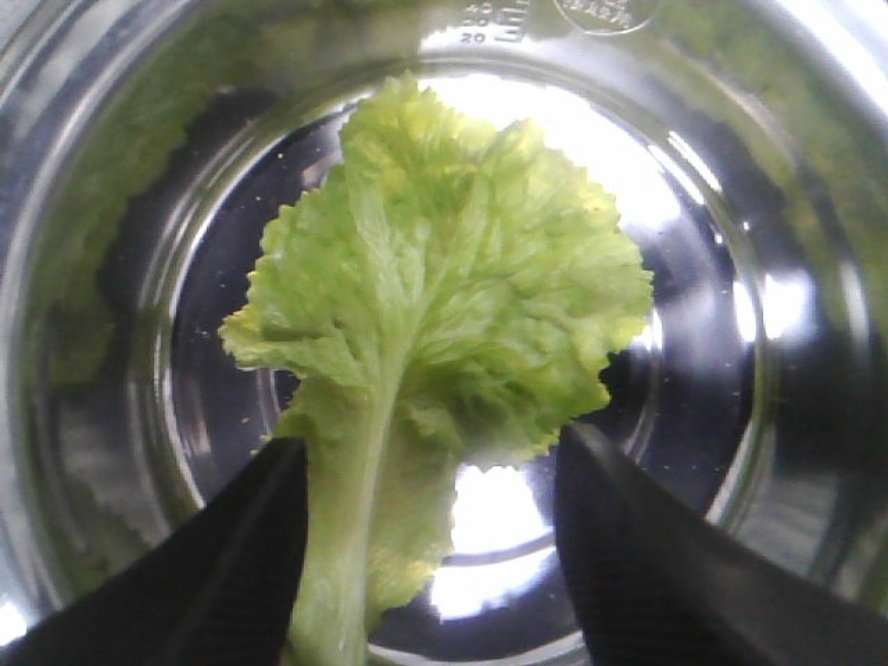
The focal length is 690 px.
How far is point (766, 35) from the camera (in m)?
0.157
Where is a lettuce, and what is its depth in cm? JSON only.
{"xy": [446, 294], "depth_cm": 20.0}
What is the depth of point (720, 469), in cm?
17.9
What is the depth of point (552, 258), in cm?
20.6
